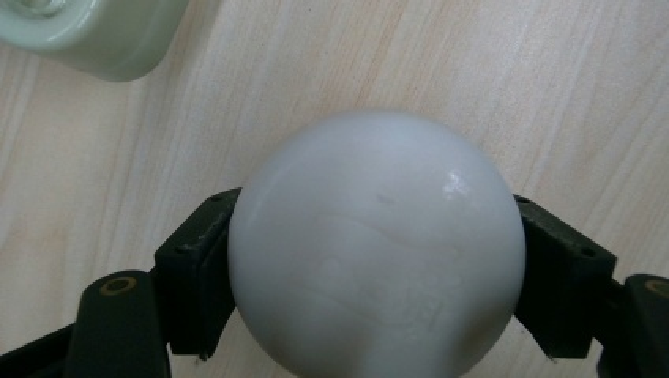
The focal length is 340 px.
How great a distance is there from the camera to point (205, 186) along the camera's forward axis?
0.125m

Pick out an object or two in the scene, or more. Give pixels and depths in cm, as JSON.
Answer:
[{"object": "white ball", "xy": [376, 243], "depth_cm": 6.7}]

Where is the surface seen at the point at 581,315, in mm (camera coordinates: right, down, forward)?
(50, 26, 69)

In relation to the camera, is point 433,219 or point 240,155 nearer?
point 433,219

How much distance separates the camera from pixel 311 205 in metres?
0.068

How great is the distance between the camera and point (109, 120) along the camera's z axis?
0.403ft

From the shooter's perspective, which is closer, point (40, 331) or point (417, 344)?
point (417, 344)

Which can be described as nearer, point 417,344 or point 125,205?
point 417,344

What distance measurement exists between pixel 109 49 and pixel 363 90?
0.079 metres

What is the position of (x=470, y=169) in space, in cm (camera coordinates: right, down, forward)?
(2.8, -0.4, 7.0)

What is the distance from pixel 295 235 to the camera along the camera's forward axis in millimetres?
69

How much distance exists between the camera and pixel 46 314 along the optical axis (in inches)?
5.25

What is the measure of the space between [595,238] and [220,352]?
14.5 centimetres

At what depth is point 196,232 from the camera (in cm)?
7.4

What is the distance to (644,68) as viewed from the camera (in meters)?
0.114

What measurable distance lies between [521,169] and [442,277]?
72 mm

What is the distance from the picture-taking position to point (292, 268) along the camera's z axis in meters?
0.070

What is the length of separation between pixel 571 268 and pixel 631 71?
90 mm
